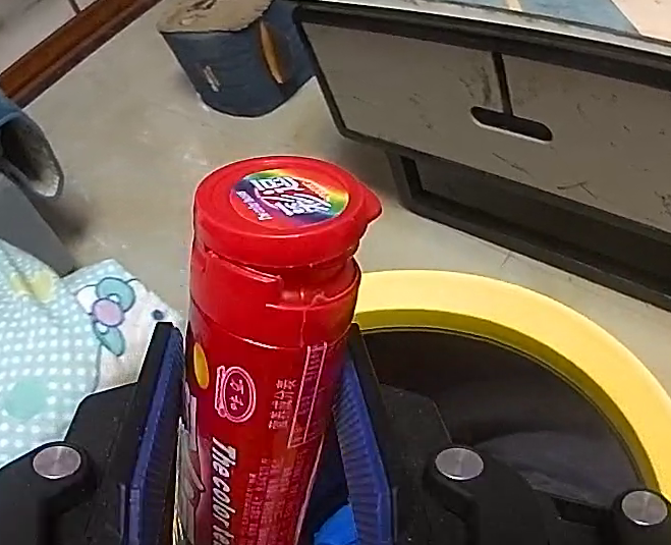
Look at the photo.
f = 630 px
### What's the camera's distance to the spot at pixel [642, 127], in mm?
Maybe 551 mm.

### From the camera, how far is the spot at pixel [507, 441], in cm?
31.9 cm or so.

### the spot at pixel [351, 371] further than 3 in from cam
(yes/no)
Yes.

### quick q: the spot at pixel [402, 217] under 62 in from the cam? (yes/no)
Yes.

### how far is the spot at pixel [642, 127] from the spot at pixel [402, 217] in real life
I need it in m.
0.519 m or so.

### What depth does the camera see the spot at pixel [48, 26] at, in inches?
That's 74.7 in.

